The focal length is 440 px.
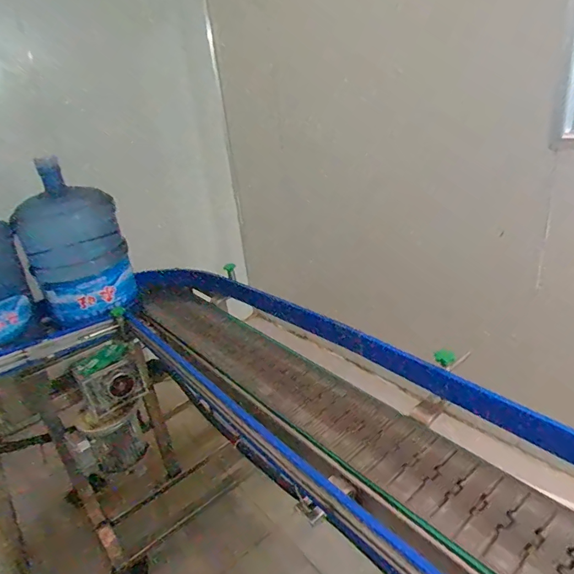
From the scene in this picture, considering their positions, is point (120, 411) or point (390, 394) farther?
point (390, 394)

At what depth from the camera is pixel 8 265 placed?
3.723 ft

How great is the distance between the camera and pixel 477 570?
566 mm

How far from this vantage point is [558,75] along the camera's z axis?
1095 millimetres

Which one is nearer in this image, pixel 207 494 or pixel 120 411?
pixel 120 411

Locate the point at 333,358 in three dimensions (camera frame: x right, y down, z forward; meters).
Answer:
(0.267, 0.412, 2.503)

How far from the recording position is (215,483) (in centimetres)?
159.3

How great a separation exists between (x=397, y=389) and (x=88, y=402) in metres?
1.38

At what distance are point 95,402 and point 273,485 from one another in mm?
723

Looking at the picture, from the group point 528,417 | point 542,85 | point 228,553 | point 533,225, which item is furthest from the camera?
point 228,553

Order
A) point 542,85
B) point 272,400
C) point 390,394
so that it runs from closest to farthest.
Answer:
point 272,400, point 542,85, point 390,394

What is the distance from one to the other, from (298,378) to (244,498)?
80.6 cm

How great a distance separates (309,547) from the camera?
1.41 meters

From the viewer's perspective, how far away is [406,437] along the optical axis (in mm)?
780

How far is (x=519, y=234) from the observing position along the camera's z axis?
4.362 ft

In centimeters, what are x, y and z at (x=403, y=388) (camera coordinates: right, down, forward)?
(54.1, 47.2, 202.8)

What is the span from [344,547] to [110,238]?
4.079 ft

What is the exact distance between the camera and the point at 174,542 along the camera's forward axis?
1473mm

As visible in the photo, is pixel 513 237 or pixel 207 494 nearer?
pixel 513 237

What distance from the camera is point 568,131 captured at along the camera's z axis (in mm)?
1149

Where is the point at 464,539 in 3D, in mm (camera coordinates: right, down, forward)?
(246, 350, 606)

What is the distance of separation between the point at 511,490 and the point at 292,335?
202.8 cm

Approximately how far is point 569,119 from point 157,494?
5.704ft
